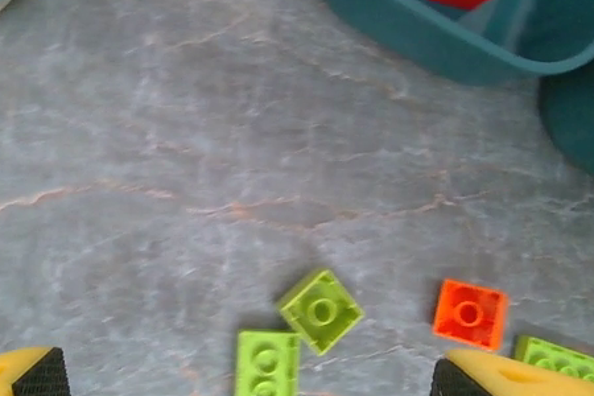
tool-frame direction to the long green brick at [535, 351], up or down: Down.
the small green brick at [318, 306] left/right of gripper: Right.
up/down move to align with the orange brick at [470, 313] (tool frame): Down by 11.8 cm.
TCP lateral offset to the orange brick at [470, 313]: Right by 12.3 cm.
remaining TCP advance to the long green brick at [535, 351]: 16.3 cm.
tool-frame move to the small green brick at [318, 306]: Right by 3.6 cm, down by 10.6 cm, forward by 14.8 cm.
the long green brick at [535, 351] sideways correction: Right by 16.8 cm.
